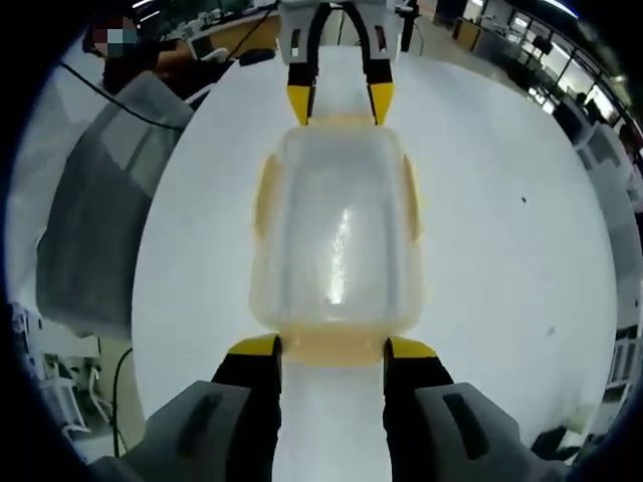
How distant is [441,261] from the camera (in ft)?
0.67

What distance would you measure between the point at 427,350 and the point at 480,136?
1.229 ft

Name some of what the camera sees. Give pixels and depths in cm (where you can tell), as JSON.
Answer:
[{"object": "container", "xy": [337, 236], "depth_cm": 19.7}, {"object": "seated person", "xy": [151, 64]}, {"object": "chair", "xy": [95, 241]}, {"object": "table", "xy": [502, 250], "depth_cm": 20.5}]

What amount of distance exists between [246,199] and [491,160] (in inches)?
14.52

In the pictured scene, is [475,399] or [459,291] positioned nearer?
[475,399]

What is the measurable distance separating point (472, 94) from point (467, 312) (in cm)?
48.4

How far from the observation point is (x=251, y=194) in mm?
235

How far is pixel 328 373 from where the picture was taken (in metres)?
0.17

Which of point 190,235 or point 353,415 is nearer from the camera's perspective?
point 353,415

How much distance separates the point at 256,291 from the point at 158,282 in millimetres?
147

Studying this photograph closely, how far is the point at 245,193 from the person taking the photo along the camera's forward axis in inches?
9.29

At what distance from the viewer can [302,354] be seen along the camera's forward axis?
11.3cm

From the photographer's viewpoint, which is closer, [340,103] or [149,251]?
[149,251]

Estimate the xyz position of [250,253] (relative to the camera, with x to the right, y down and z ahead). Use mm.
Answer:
(-84, 10, 212)

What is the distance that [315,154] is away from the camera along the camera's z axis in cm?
22.6

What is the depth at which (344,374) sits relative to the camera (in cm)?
17.3

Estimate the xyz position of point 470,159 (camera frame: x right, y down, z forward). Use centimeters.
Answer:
(20.9, -12.7, 25.0)

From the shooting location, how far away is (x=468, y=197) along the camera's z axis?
0.23 m
